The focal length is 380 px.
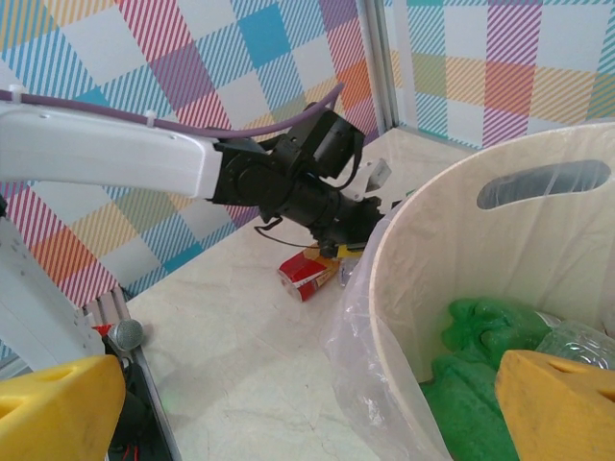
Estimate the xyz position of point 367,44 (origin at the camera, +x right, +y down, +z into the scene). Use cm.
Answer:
(14.2, -41.2, 82.6)

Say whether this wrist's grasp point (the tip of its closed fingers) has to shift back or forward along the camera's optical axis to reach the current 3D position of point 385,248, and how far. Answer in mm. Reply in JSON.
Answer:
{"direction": "forward", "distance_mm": 130}

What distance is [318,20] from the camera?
2.437 ft

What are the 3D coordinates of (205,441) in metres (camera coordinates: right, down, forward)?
(-0.124, 0.265, 0.473)

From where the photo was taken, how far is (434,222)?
26.6 centimetres

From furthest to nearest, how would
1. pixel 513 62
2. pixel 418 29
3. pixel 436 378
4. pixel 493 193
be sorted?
pixel 418 29 > pixel 513 62 > pixel 493 193 > pixel 436 378

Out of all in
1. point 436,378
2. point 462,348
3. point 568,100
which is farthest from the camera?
point 568,100

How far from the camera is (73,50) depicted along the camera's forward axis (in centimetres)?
55.4

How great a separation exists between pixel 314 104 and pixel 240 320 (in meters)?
0.36

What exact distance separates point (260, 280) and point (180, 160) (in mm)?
364

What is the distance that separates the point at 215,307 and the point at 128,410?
0.673 ft

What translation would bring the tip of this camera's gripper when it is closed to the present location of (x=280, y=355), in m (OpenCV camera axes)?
(-0.034, 0.141, 0.442)

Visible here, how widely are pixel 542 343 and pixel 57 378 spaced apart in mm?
318

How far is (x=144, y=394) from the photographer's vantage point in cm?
54.3

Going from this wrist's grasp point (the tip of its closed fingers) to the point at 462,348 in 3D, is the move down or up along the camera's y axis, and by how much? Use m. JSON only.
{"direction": "down", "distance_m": 0.060}

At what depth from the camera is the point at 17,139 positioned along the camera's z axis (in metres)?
0.27

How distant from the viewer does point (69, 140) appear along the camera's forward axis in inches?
11.05

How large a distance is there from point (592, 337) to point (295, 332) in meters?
0.37

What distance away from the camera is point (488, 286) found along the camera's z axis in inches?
13.12

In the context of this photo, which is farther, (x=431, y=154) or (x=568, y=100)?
(x=431, y=154)

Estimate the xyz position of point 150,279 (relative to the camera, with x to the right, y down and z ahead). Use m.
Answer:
(-0.321, 0.099, 0.792)

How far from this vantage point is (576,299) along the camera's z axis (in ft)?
1.10

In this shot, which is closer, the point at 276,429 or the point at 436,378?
the point at 436,378

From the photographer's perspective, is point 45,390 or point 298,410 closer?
point 45,390

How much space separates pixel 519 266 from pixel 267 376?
34.8 cm

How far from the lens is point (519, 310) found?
0.31 meters

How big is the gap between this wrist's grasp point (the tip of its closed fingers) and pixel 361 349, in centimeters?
8.9
